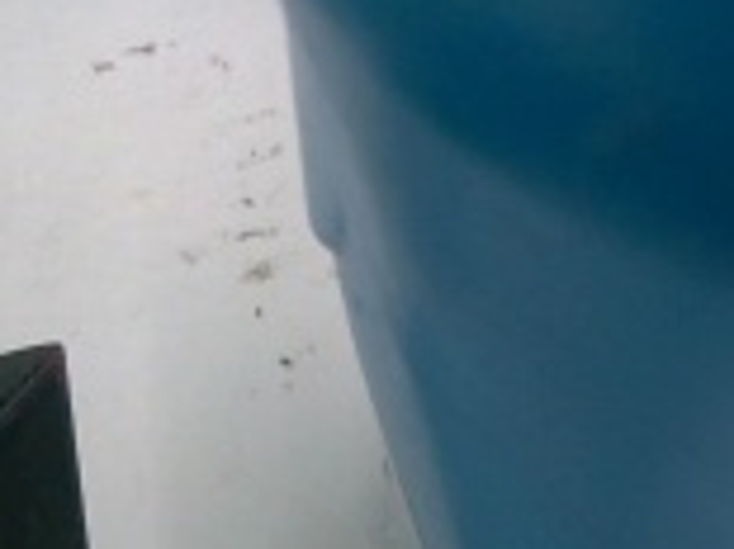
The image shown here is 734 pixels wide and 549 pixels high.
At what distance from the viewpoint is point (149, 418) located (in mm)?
200

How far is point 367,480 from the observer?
0.19 meters

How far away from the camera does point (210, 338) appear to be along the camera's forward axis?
8.24 inches

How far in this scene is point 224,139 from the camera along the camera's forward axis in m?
0.24

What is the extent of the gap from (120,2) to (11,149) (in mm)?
52

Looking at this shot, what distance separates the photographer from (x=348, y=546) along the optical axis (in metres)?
0.18

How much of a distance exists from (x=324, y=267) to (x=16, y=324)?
6.4 cm

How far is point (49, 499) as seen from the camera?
3.41 inches

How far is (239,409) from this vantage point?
0.20 metres

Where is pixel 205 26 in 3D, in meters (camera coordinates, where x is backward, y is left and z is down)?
(-0.264, 0.039, -0.061)

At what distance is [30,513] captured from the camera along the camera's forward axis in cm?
8.4

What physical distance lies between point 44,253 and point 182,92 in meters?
0.05

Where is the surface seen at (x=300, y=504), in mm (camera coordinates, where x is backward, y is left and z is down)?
(-186, 12, 42)

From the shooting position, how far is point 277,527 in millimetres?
184

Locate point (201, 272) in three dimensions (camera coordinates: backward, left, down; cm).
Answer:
(-21.9, 3.4, 0.0)
